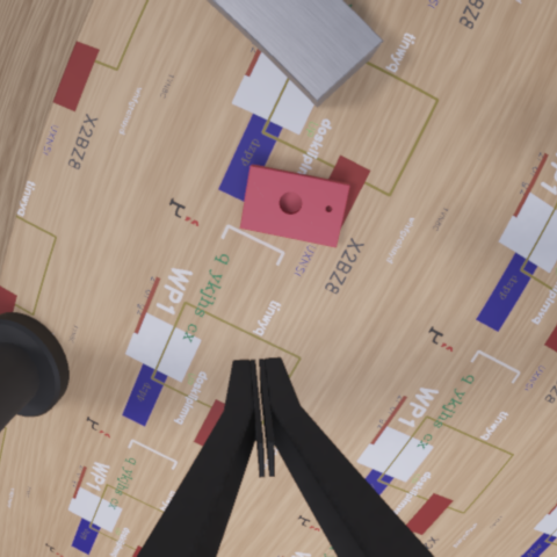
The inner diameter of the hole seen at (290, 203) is 1.5 centimeters.
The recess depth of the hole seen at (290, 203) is 1.0 centimeters.
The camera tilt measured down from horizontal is 73 degrees.
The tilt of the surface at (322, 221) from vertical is 90 degrees.
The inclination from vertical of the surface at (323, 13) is 90 degrees.
